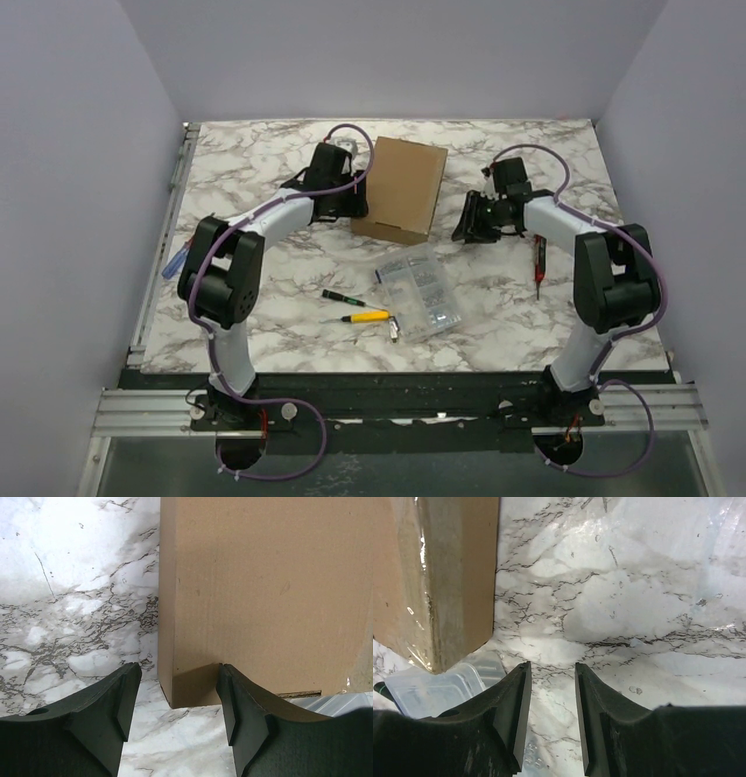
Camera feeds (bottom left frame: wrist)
How far off are the gripper fingertips from the box at pixel x=262, y=591 in cm? Digits only.
7.4

